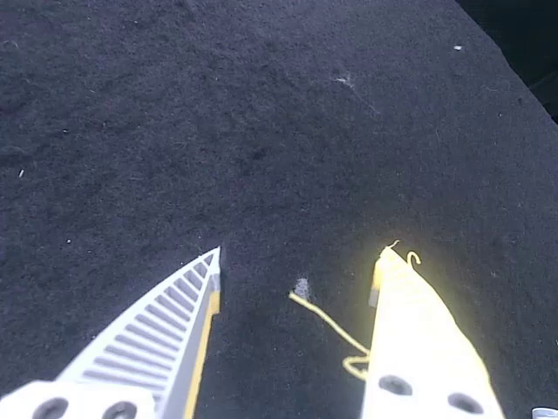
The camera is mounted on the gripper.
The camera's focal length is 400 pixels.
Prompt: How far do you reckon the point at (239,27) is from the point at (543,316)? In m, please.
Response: 0.274m

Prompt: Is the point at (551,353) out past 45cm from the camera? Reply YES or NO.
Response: NO

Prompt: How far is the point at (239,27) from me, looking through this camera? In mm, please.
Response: 253mm

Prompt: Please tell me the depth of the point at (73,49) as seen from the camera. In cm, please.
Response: 20.2cm

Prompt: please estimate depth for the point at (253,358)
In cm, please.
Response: 17.7cm

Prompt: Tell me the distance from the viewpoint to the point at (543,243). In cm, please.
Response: 29.1cm

